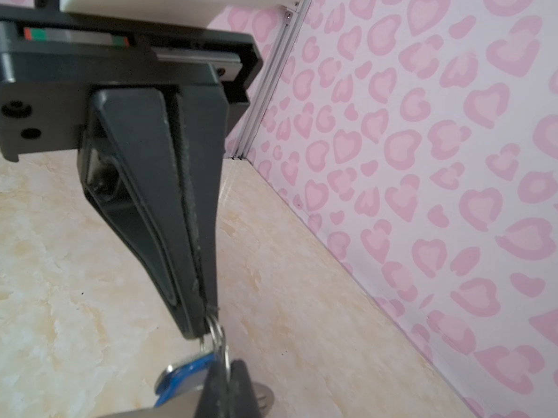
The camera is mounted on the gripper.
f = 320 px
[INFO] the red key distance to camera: Not in this picture.
[INFO] the blue key tag camera distance: 10.7cm.
